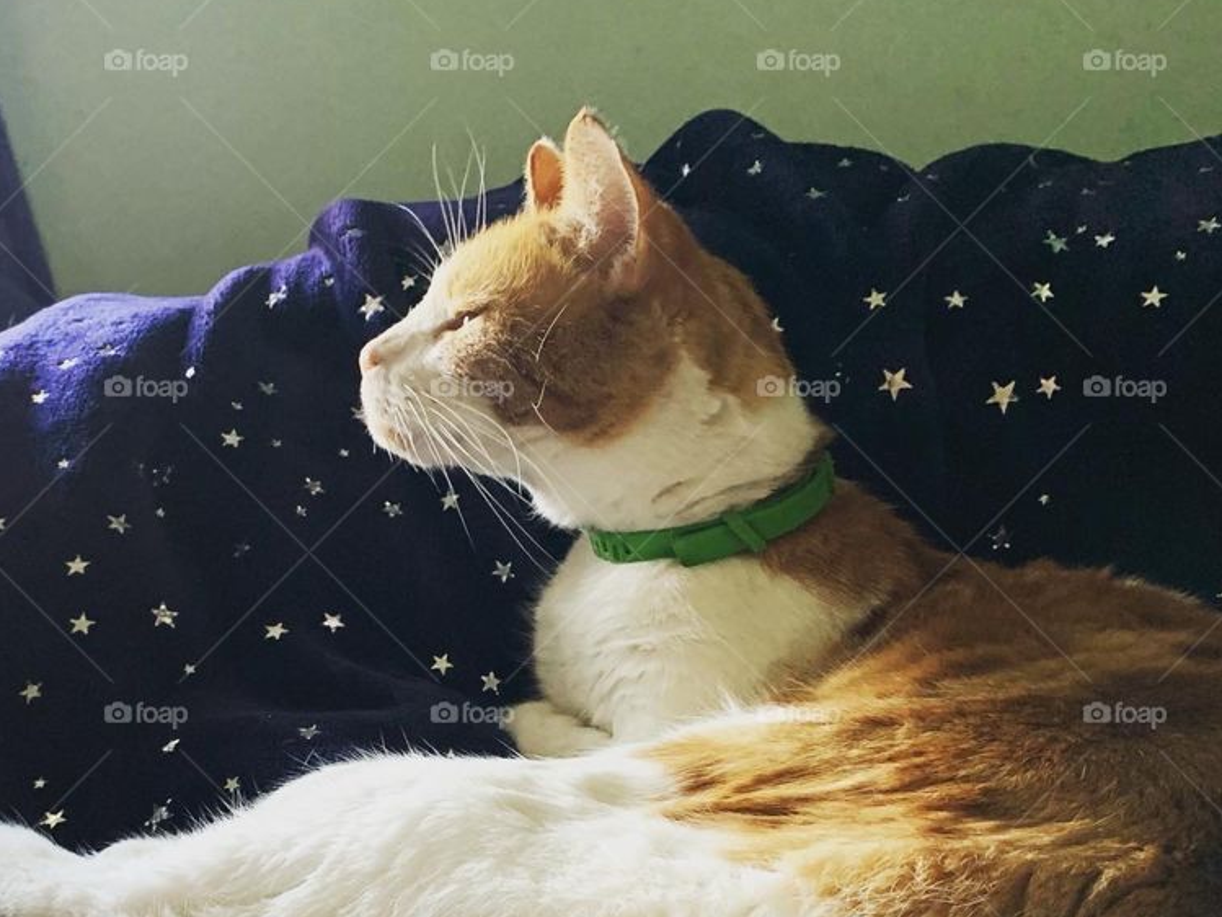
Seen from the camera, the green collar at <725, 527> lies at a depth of 0.54 m.
